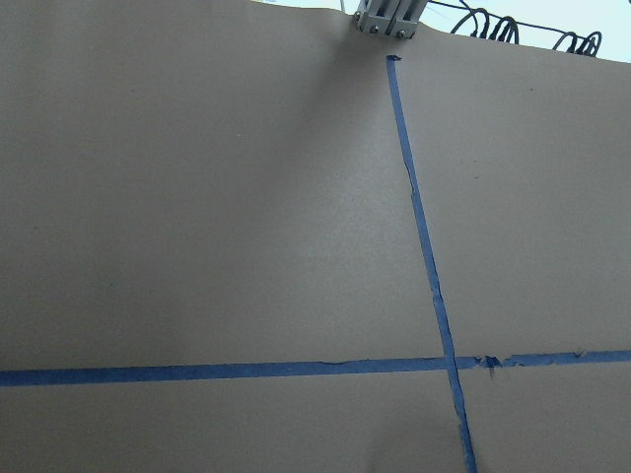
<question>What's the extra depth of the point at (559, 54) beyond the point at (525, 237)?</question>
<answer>Looks like 15.2 cm.</answer>
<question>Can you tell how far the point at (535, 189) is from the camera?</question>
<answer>Close to 48.8 cm.</answer>
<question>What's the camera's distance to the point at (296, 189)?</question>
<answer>Roughly 41.4 cm.</answer>
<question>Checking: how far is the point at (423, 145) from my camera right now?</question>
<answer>Roughly 47.5 cm.</answer>
